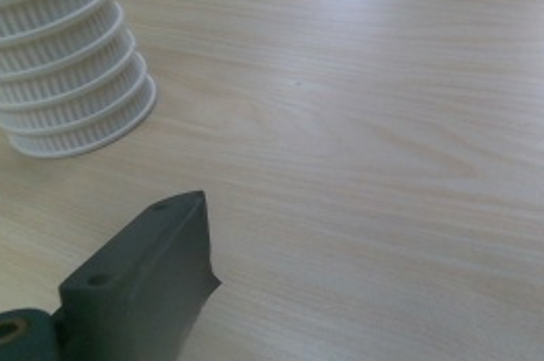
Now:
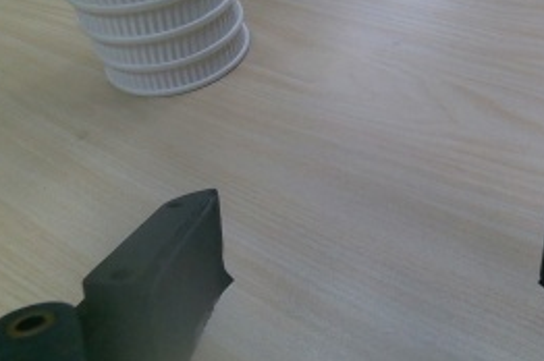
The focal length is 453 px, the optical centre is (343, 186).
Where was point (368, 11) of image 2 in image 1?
[271, 55]
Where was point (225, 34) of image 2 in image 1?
[128, 90]
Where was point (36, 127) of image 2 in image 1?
out of view
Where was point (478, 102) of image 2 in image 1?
[373, 132]
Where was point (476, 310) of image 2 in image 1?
[374, 328]
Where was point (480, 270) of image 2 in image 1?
[377, 290]
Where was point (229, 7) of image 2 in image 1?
[130, 63]
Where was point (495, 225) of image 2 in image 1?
[390, 245]
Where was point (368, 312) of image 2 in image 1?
[273, 344]
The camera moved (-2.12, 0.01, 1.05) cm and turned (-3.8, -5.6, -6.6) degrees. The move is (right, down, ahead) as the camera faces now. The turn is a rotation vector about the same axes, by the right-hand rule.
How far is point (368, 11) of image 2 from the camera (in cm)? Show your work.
Match in image 1: (271, 55)
Lens distortion: small
Without the rotation = (271, 55) rotated by (3.8, 5.6, 6.6) degrees = (332, 18)
Shift in x = 332 − 368 = -36 px
Pixels from centre = 332 − 343 = -11 px
Depth = (focal length × move right − pixels from centre × move ahead) / shift = (453 × (-2.12) − (-11) × 1.05) / (-36) = (-960.36 − (-11.55)) / (-36) = -948.81 / (-36) = 26.4 cm
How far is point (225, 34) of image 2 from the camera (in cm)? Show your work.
Match in image 1: (128, 90)
Lens distortion: small
Without the rotation = (128, 90) rotated by (3.8, 5.6, 6.6) degrees = (190, 41)
Shift in x = 190 − 225 = -35 px
Pixels from centre = 190 − 343 = -153 px
Depth = (focal length × move right − pixels from centre × move ahead) / shift = (453 × (-2.12) − (-153) × 1.05) / (-35) = (-960.36 − (-160.65)) / (-35) = -799.71 / (-35) = 22.8 cm
